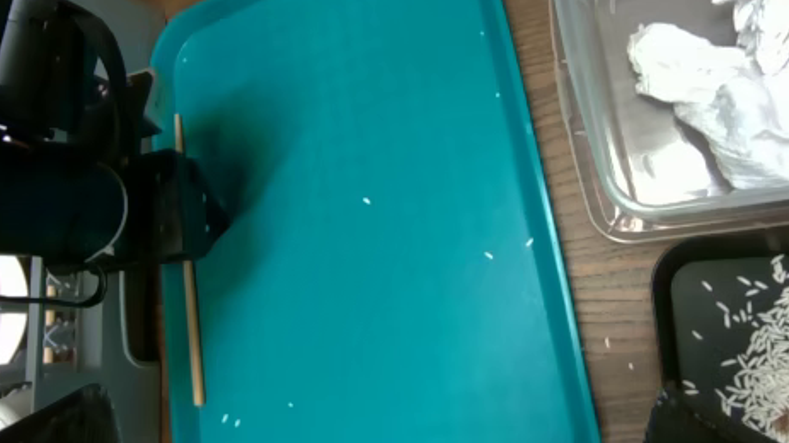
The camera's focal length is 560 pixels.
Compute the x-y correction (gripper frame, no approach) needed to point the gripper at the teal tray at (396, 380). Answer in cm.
Move the gripper 1.0 cm to the right and 17.6 cm down.

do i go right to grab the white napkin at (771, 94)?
yes

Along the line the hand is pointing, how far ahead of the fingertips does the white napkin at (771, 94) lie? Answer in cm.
Still 18.8 cm.

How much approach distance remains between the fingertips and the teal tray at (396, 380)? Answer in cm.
About 21.0 cm, forward only.

